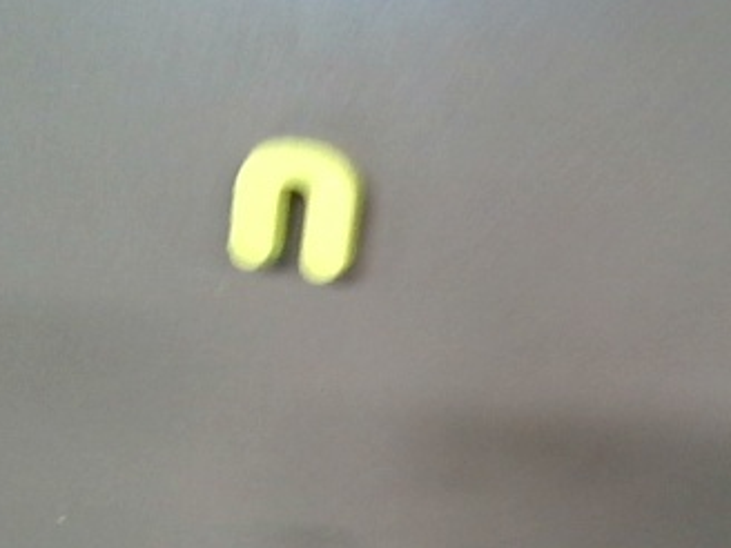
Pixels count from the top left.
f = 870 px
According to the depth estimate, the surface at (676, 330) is 16.4 cm from the camera.
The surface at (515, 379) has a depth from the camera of 17.1 cm.
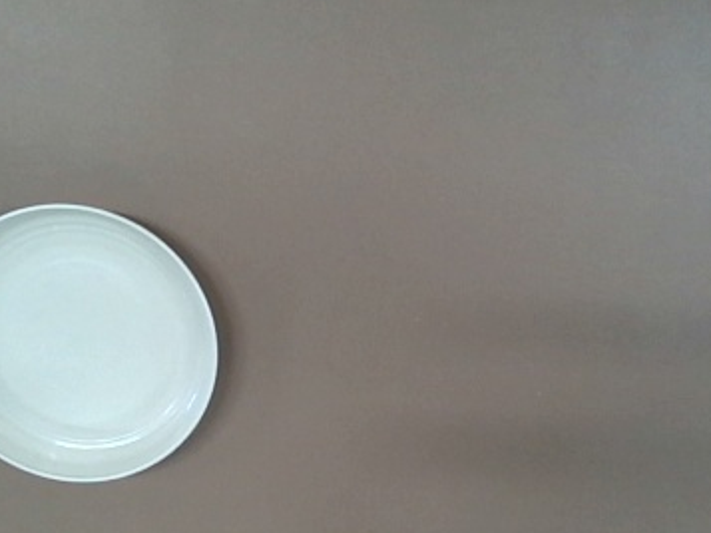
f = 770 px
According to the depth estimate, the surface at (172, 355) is 54.2 cm from the camera.
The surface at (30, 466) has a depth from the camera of 53.8 cm.
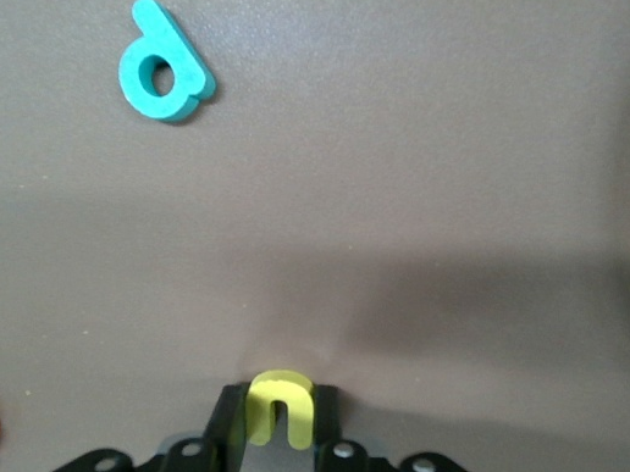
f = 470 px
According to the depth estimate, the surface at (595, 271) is 13.6 cm from the camera.
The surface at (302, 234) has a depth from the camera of 14.9 cm.
